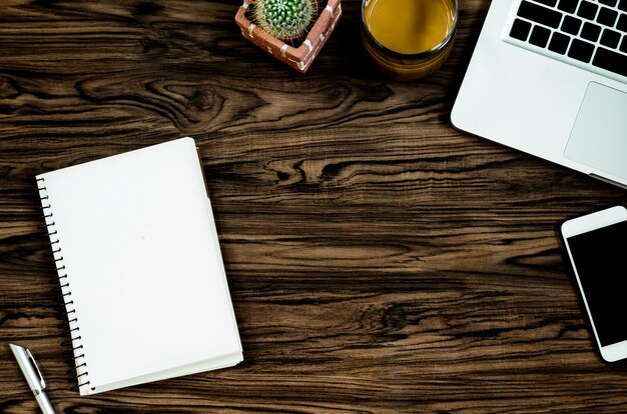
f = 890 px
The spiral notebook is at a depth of 80.7 cm.
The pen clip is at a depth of 81.2 cm.
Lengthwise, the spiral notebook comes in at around 20.6 cm.
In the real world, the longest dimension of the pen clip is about 3.9 cm.
